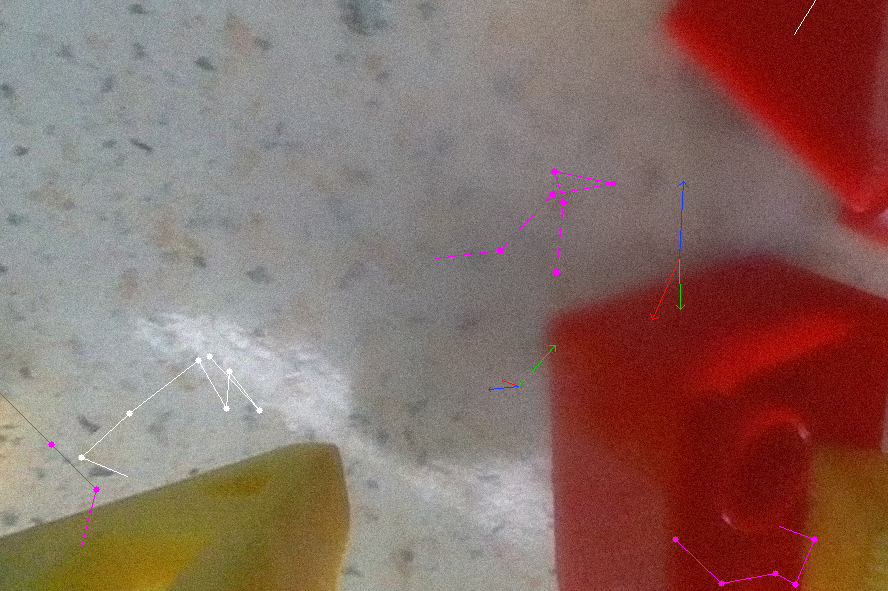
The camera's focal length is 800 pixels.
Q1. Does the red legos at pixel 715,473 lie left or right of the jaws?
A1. right

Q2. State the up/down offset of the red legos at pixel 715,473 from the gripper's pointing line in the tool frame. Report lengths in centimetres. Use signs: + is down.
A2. -1.5

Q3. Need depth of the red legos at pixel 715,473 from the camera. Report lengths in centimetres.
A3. 7.5

